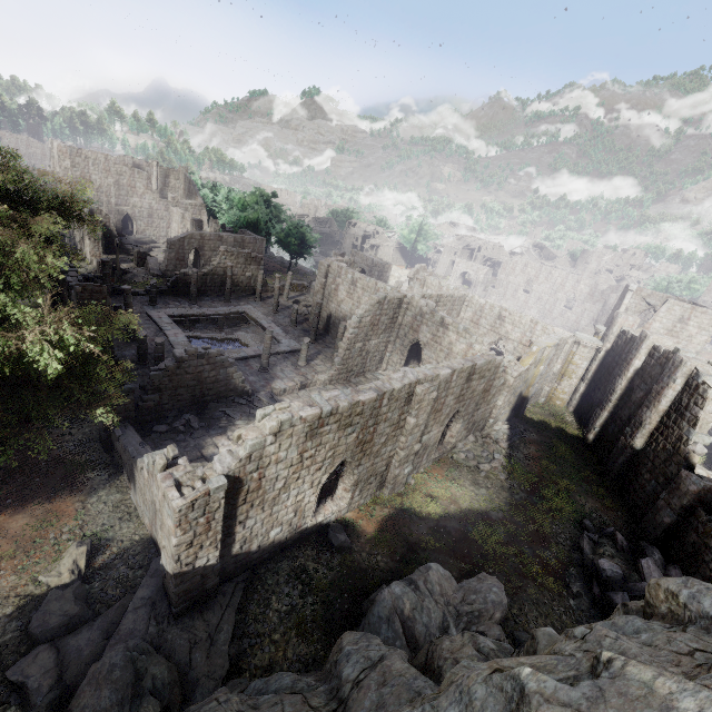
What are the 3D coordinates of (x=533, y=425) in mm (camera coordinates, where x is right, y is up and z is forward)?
(13201, -5173, 26484)

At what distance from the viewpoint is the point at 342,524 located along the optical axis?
15641 mm

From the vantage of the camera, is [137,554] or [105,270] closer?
[137,554]

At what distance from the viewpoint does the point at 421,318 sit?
27.1m

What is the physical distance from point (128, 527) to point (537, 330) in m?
30.5

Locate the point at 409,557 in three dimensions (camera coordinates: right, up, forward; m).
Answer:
(2.22, -8.33, 14.68)

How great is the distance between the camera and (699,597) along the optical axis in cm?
640

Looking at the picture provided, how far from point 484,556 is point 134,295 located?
34833 millimetres

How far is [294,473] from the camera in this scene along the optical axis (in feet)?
39.2

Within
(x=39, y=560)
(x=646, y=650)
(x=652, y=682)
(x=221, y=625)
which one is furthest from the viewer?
(x=39, y=560)

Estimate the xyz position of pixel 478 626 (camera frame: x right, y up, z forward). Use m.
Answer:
(3.66, -8.06, 10.59)

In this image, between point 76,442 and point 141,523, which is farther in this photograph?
point 76,442

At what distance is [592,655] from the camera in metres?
5.18

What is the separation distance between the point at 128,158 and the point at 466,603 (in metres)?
76.3

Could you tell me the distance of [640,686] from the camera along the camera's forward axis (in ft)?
14.6

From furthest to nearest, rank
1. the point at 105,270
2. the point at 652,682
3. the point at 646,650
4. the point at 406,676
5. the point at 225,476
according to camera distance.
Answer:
the point at 105,270, the point at 225,476, the point at 406,676, the point at 646,650, the point at 652,682

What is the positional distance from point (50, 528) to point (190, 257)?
1941 inches

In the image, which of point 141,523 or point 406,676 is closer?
point 406,676

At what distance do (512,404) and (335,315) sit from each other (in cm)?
1743

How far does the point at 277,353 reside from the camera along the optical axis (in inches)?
1135

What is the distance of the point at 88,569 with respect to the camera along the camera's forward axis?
1223cm

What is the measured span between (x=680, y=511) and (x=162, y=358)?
2703cm

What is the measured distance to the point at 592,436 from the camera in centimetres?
2523
